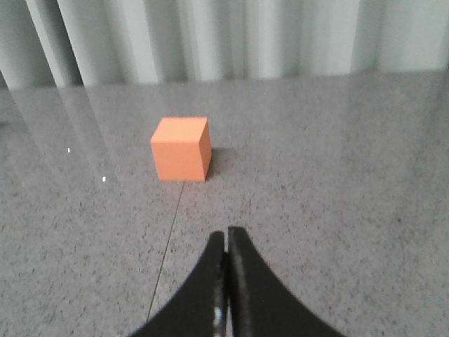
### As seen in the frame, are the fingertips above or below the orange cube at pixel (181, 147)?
The fingertips appear below the orange cube at pixel (181, 147) in the frame.

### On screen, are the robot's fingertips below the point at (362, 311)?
No.

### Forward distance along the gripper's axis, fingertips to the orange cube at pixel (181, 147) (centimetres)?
Approximately 29.4 cm.

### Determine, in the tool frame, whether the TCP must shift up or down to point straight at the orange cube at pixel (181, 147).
Shift down.

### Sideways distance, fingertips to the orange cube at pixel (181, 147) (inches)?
It's 2.1 in left.

